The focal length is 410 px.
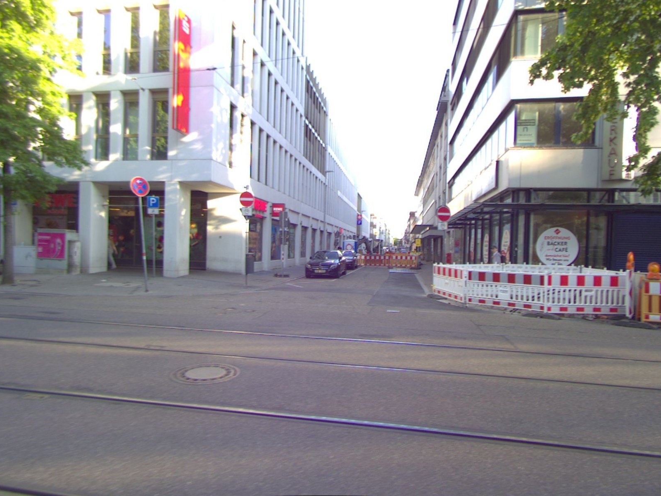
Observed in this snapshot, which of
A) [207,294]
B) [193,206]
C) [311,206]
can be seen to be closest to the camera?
[207,294]

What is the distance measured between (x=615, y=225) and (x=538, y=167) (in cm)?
341

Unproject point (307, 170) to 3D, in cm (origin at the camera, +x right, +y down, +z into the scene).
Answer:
(-192, -619, 3373)

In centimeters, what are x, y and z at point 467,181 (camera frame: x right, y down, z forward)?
(756, -355, 2267)

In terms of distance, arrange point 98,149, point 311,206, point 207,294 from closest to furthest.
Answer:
1. point 207,294
2. point 98,149
3. point 311,206

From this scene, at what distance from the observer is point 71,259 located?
658 inches

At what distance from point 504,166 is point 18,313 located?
14999 mm

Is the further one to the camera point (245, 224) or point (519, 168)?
point (245, 224)

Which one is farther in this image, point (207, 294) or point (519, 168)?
point (519, 168)

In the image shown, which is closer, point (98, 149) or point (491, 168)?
point (491, 168)

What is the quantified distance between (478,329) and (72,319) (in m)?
7.93

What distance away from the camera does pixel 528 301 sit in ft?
40.5

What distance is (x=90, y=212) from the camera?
17266 mm

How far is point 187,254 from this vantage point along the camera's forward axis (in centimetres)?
2034

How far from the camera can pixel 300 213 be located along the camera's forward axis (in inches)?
1271

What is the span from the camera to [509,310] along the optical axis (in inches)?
492

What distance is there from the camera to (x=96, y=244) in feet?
57.9

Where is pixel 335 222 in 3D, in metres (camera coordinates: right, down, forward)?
(0.57, -3.01, 49.73)

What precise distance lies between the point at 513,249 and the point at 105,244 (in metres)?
18.0

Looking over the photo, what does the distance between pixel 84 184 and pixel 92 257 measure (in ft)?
9.85

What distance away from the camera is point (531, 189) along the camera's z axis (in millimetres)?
14979

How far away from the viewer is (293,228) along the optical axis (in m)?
31.0

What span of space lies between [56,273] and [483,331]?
16427 mm
